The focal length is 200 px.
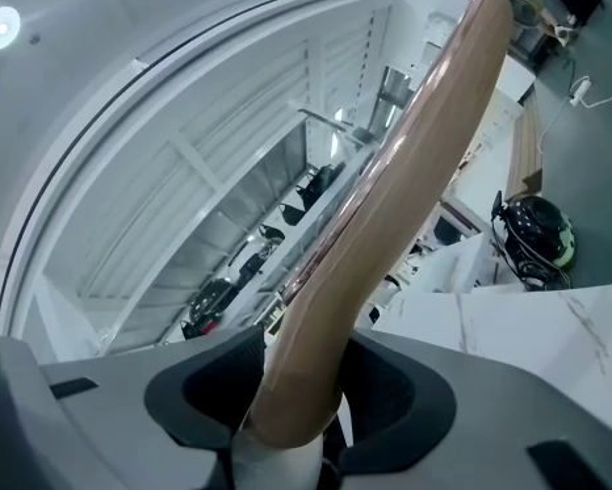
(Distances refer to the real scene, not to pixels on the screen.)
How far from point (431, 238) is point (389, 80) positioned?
350.7cm

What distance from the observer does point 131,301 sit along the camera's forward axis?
2.663 ft

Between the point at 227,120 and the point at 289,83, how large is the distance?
0.975 meters

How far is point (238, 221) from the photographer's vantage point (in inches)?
49.59

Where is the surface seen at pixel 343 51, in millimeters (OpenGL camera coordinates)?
(588, 2954, -2245)

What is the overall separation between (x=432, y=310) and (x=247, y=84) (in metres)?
2.311

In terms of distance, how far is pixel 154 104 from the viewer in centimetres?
98.1

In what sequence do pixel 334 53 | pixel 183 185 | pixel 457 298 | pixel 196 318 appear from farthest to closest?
pixel 334 53 → pixel 183 185 → pixel 196 318 → pixel 457 298

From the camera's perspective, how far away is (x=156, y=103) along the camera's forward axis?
3.200ft

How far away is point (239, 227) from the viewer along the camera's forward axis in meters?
1.333

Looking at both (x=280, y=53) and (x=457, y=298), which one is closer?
(x=457, y=298)

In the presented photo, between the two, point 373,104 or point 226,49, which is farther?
point 373,104

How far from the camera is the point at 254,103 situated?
184.3cm

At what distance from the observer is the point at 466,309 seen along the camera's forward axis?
0.258m

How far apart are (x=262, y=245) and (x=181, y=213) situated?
5.371 ft

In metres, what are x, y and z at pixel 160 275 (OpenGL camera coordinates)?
(-0.731, -0.164, -0.879)

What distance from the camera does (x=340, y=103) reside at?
128.77 inches

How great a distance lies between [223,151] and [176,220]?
0.949 meters

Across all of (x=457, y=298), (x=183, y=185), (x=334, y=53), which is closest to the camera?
(x=457, y=298)

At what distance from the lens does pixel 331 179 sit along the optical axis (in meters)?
0.963

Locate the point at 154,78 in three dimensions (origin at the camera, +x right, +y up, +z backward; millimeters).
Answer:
(-1095, 1168, -928)

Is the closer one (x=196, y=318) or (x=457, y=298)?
(x=457, y=298)

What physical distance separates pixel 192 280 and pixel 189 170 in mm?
1213
